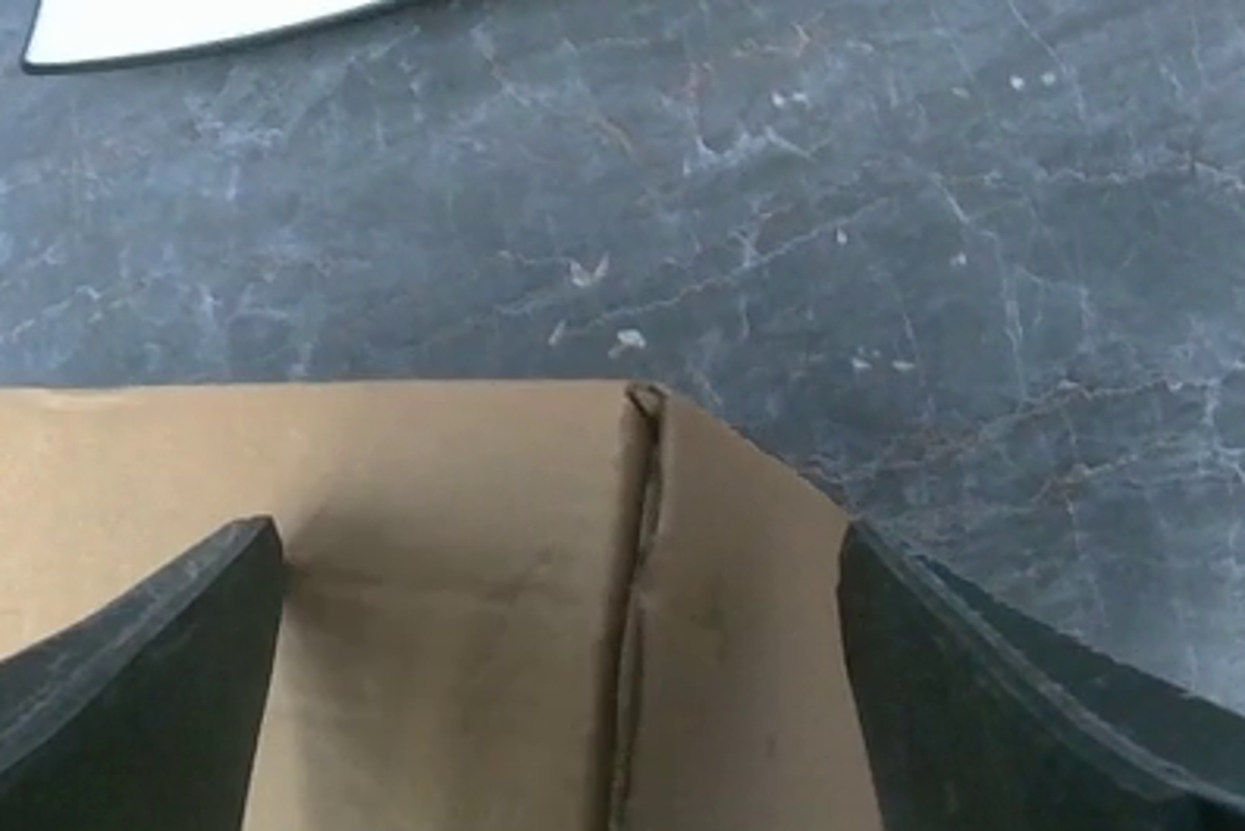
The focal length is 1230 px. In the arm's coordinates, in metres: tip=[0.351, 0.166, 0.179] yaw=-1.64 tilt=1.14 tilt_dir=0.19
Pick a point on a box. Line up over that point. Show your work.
Box: pixel (559, 729)
Going straight down, the gripper lands at: (561, 550)
Offset right in the image ≈ 0.005 m
Offset up in the image ≈ -0.020 m
Image right, in the arm's axes = (cos(yaw), sin(yaw)) = (cos(-1.64), sin(-1.64)) = (-0.069, -0.998)
Image up, in the arm's axes = (-sin(yaw), cos(yaw)) = (0.998, -0.069)
Move = offset right * image right + offset up * image up = 0.005 * (-0.069, -0.998) + (-0.020) * (0.998, -0.069) = (-0.020, -0.004) m
New position = tip + move = (0.351, 0.166) + (-0.020, -0.004) = (0.331, 0.162) m
Distance to move = sqrt((-0.020)^2 + (-0.004)^2) = 0.02040 m
Already lined up (within 0.02 m)? 0.02040 >= 0.02, so no
